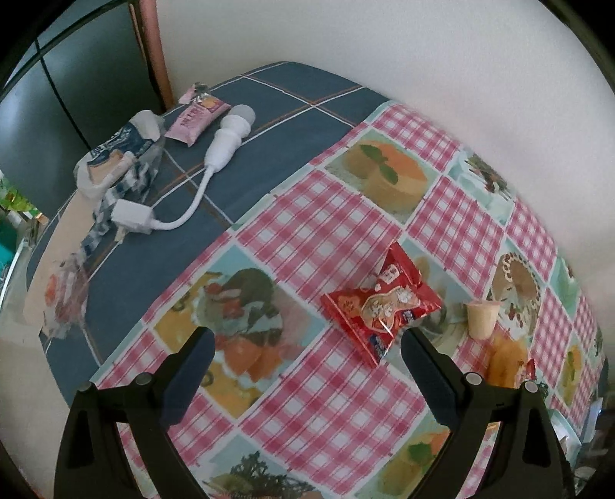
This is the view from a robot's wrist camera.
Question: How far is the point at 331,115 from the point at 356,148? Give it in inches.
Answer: I'd say 3.4 in.

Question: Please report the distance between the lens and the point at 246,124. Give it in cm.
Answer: Its depth is about 25.6 cm.

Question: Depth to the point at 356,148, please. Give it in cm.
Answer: That's 27.9 cm.

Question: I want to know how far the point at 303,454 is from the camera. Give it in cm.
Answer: That's 15.4 cm.

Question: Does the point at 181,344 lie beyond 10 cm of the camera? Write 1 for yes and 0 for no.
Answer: 1

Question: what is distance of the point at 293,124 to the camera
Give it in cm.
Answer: Close to 29.4 cm.

